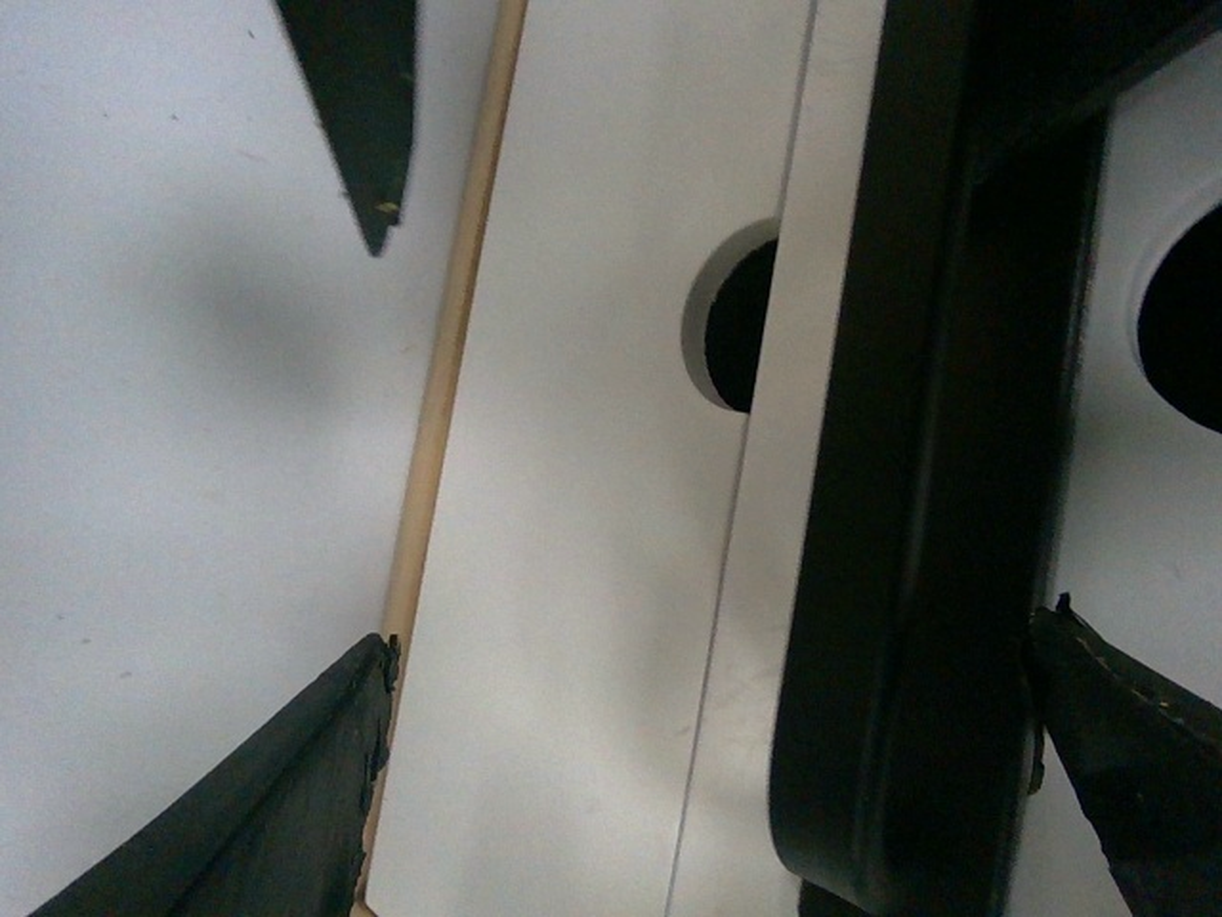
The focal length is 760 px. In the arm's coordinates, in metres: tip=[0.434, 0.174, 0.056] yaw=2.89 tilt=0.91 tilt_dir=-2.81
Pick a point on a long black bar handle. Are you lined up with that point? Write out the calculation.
Long black bar handle: pixel (936, 480)
Spot straight below the gripper: (233, 518)
Offset right in the picture ≈ 0.021 m
Offset up in the picture ≈ 0.022 m
Picture right, in the arm's axes = (cos(yaw), sin(yaw)) = (cos(2.89), sin(2.89)) = (-0.969, 0.249)
Picture up, in the arm's axes = (-sin(yaw), cos(yaw)) = (-0.249, -0.969)
Move = offset right × picture right + offset up × picture up = 0.021 × (-0.969, 0.249) + 0.022 × (-0.249, -0.969) = (-0.026, -0.016) m
Target = tip + move = (0.434, 0.174) + (-0.026, -0.016) = (0.408, 0.158) m
Distance to move = √((-0.026)² + (-0.016)²) = 0.031 m
Lined up (within 0.02 m)? 0.031 ≥ 0.02, so no
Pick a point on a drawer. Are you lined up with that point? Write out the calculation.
Drawer: pixel (1150, 134)
Spot straight below the gripper: (233, 518)
Offset right in the picture ≈ 0.056 m
Offset up in the picture ≈ 0.070 m
Picture right, in the arm's axes = (cos(yaw), sin(yaw)) = (cos(2.89), sin(2.89)) = (-0.969, 0.249)
Picture up, in the arm's axes = (-sin(yaw), cos(yaw)) = (-0.249, -0.969)
Move = offset right × picture right + offset up × picture up = 0.056 × (-0.969, 0.249) + 0.070 × (-0.249, -0.969) = (-0.072, -0.054) m
Target = tip + move = (0.434, 0.174) + (-0.072, -0.054) = (0.362, 0.120) m
Distance to move = √((-0.072)² + (-0.054)²) = 0.090 m
Lined up (within 0.02 m)? 0.090 ≥ 0.02, so no
